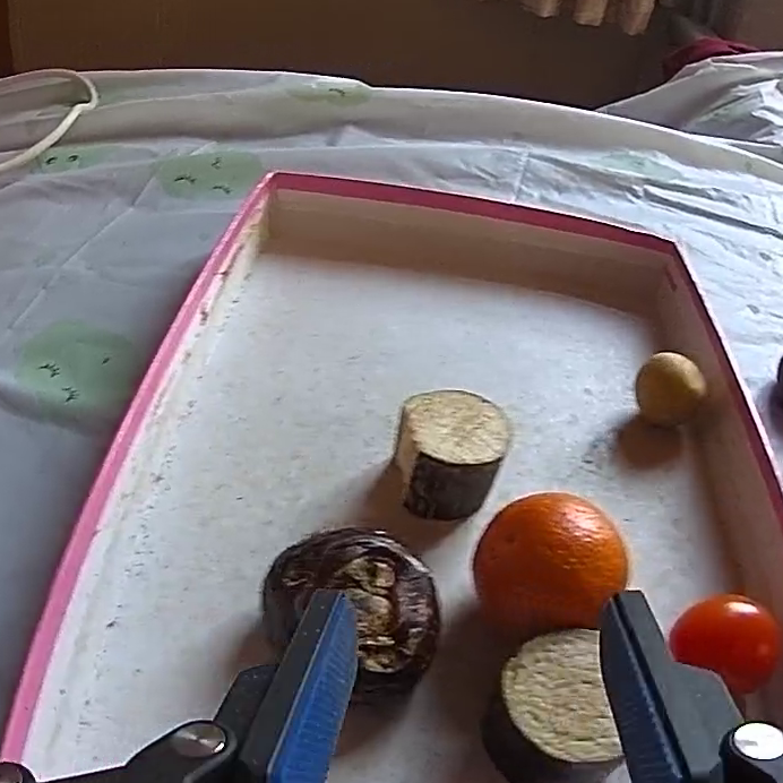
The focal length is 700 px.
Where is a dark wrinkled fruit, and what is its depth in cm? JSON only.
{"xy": [394, 600], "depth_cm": 15.7}
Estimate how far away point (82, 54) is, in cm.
121.5
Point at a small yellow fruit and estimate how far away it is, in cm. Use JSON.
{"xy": [671, 385], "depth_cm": 24.2}
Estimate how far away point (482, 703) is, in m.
0.164
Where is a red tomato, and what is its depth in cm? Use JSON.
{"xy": [728, 635], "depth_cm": 16.4}
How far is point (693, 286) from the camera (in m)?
0.279
